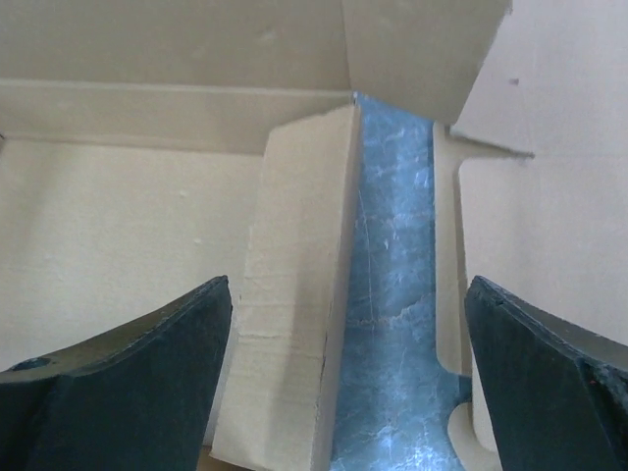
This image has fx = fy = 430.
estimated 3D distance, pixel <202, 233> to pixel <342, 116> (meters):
0.118
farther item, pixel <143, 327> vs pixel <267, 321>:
pixel <267, 321>
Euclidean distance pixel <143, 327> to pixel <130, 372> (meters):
0.017
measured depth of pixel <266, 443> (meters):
0.184
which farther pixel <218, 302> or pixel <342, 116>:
pixel <342, 116>
